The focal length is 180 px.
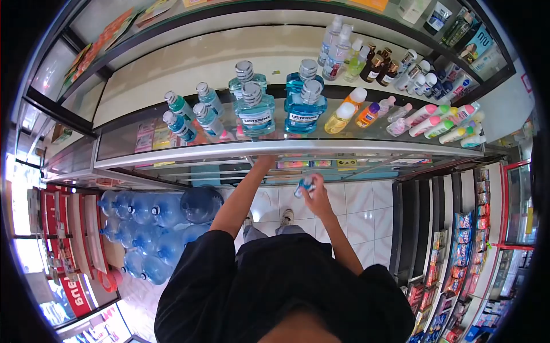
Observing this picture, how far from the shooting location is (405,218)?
3.935 ft

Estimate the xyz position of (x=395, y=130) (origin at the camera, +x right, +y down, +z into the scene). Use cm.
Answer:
(33.1, -12.5, 38.9)

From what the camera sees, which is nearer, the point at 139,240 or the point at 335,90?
the point at 335,90

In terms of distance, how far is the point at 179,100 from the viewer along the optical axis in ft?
1.11

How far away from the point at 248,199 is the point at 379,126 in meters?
0.46

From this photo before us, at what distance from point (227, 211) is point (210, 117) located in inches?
8.63

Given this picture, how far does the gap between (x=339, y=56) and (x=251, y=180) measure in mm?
374

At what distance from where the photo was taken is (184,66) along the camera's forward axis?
37.4 centimetres

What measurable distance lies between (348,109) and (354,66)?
5.31 inches

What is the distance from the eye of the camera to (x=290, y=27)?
16.38 inches

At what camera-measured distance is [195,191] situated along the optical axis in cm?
110.9

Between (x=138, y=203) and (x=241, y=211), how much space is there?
1.25 metres

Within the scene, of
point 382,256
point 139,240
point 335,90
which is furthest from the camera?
point 382,256

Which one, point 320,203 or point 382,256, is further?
point 382,256

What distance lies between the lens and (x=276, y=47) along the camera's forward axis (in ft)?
1.30

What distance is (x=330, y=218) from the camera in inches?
19.50

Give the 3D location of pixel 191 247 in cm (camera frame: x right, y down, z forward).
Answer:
(-17.2, 14.8, 30.9)

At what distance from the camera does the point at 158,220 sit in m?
1.04

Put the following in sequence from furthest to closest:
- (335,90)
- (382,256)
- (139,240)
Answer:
(382,256) > (139,240) > (335,90)

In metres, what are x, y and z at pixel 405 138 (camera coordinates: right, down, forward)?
(0.413, -0.119, 0.437)

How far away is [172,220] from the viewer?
3.481 feet

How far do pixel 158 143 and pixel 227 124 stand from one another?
330 mm
